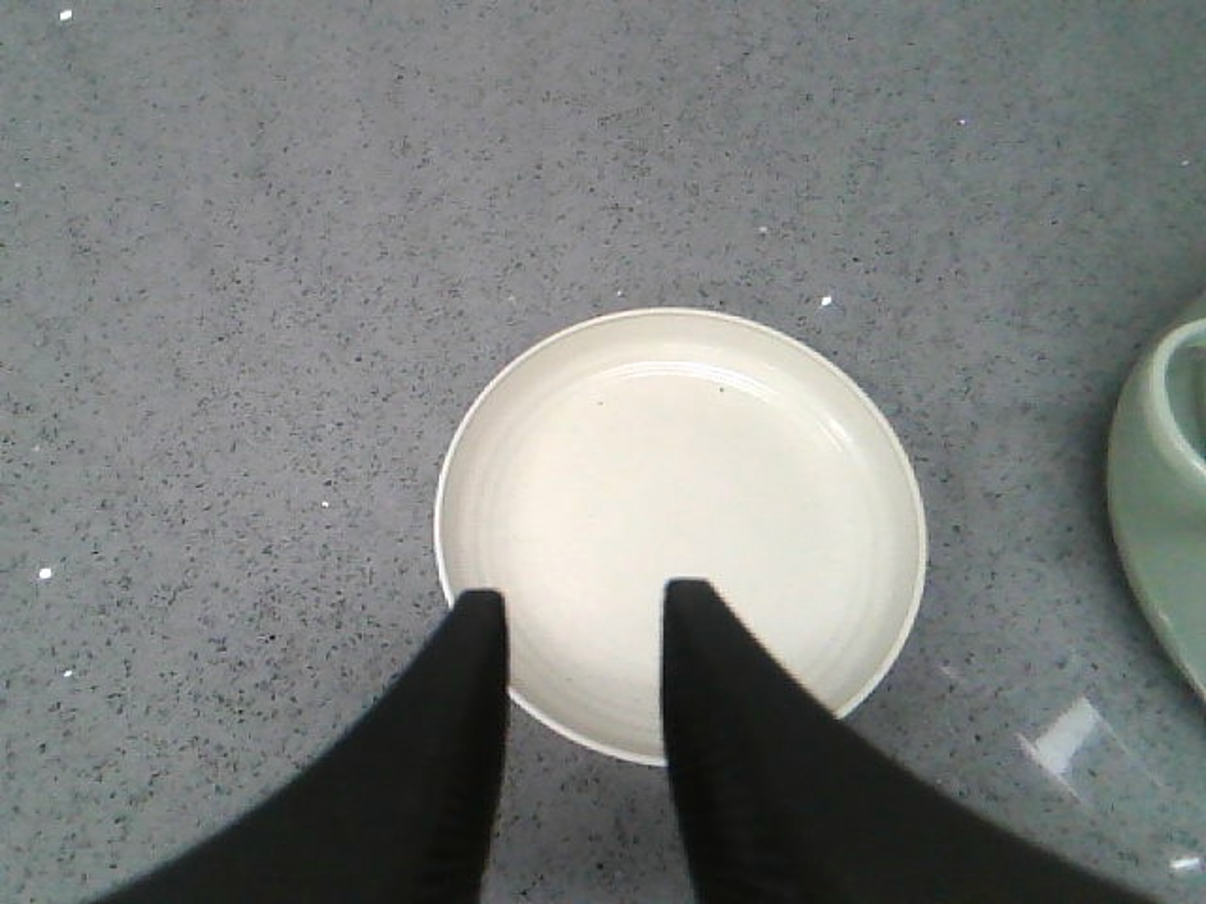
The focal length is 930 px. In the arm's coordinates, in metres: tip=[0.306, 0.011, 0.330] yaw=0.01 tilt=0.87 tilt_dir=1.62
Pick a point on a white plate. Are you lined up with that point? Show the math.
White plate: pixel (660, 443)
Where the gripper would land if lowered straight down: (595, 817)
Error right in the picture ≈ 0.030 m
Error up in the picture ≈ 0.149 m
Picture right, in the arm's axes = (cos(yaw), sin(yaw)) = (cos(0.01), sin(0.01)) = (1.000, 0.010)
Picture up, in the arm's axes = (-sin(yaw), cos(yaw)) = (-0.010, 1.000)
Move = error right × picture right + error up × picture up = 0.030 × (1.000, 0.010) + 0.149 × (-0.010, 1.000) = (0.029, 0.149) m
Goal = tip + move = (0.306, 0.011) + (0.029, 0.149) = (0.335, 0.160) m
Length of the move = √(0.029² + 0.149²) = 0.152 m
Lined up (within 0.02 m)? 0.152 ≥ 0.02, so no
